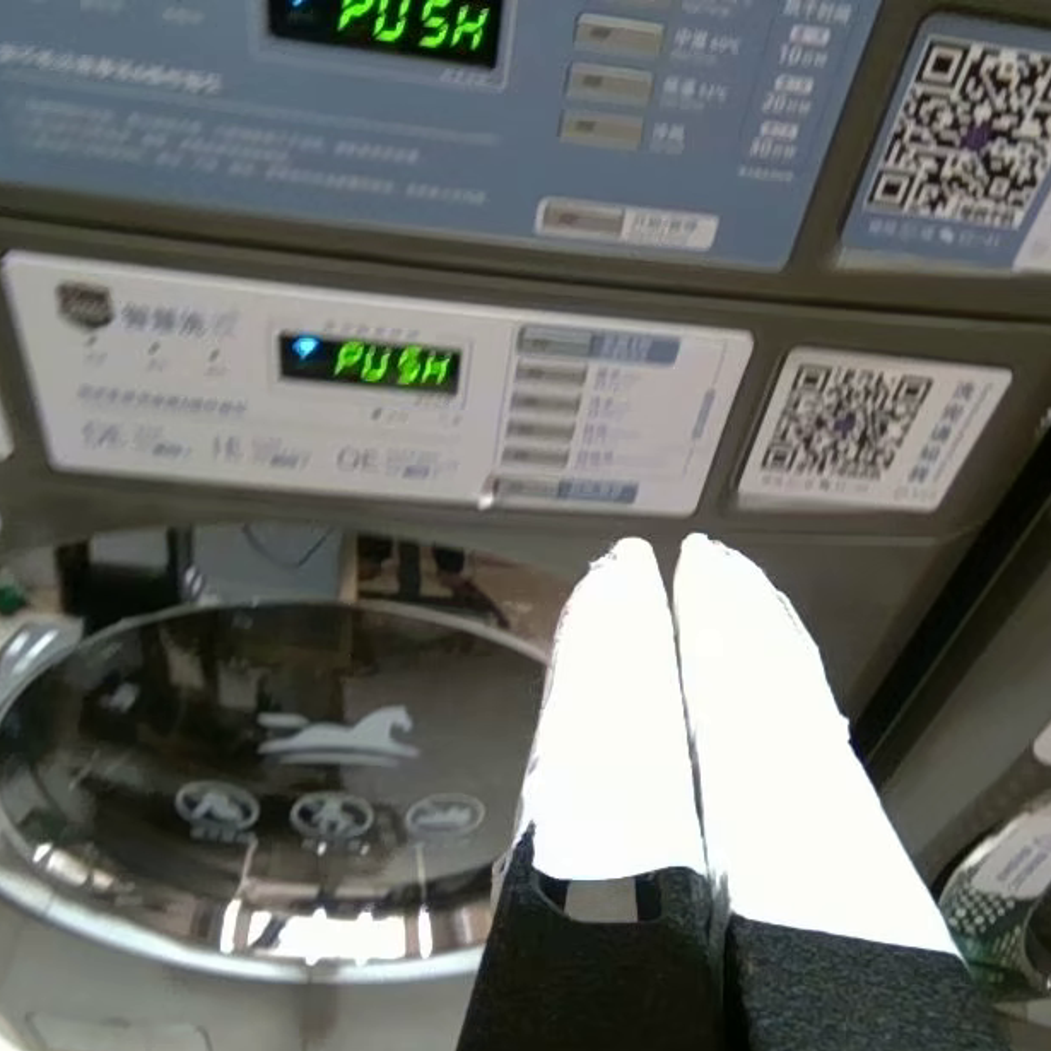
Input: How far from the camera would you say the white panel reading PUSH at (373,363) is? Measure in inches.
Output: 17.2 in.
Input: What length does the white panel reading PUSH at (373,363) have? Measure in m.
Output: 0.276 m.
